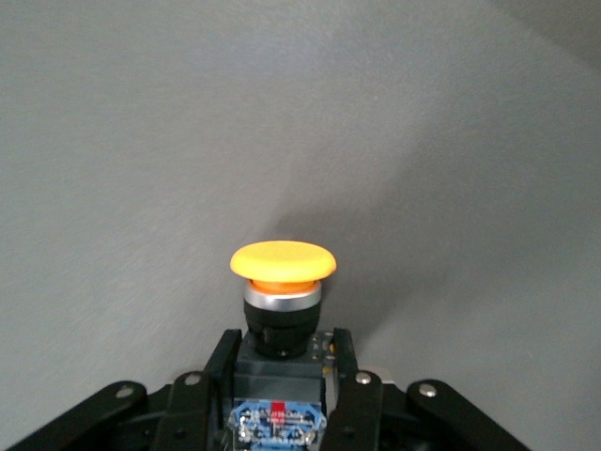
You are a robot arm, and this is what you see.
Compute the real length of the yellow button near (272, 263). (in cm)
3.8
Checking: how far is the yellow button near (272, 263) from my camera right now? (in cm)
12.4
